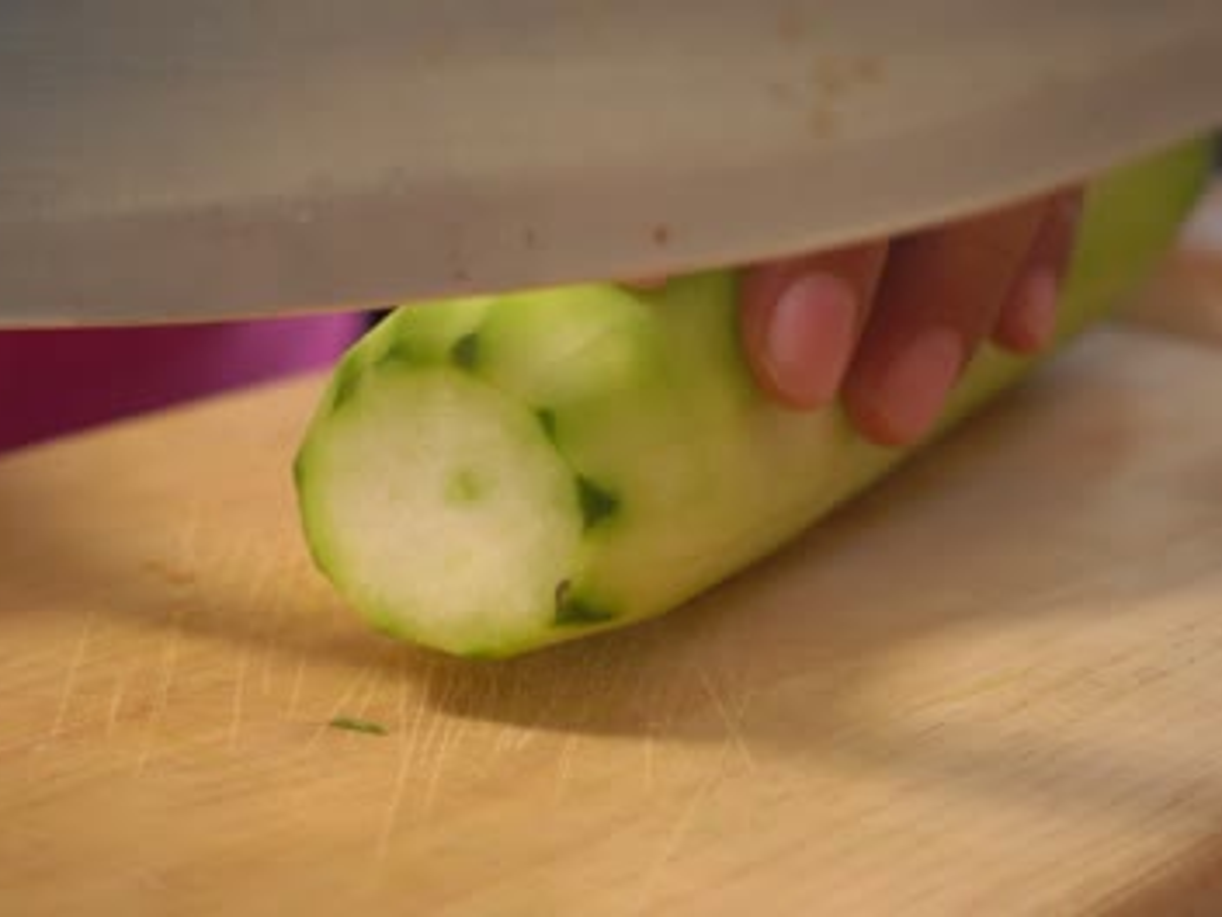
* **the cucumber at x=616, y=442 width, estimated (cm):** 5
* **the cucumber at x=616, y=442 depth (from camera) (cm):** 48
